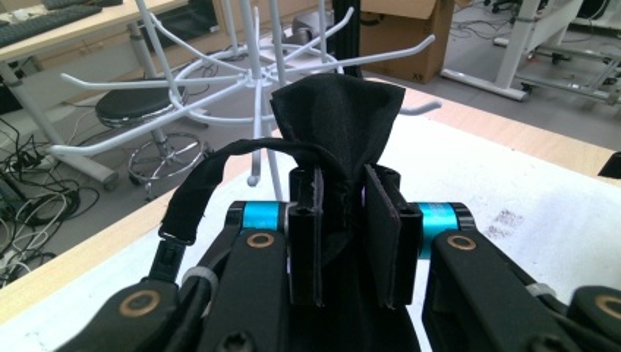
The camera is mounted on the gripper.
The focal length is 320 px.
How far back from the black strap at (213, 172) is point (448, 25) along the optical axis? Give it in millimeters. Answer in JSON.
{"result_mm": 1852}
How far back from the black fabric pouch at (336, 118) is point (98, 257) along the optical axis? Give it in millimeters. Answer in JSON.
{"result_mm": 255}
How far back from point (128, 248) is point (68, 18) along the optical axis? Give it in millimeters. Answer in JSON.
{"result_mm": 778}
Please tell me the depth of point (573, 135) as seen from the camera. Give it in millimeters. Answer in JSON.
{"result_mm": 1539}
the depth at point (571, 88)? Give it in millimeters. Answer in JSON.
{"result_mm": 1743}
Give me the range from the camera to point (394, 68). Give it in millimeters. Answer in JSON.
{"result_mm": 2115}
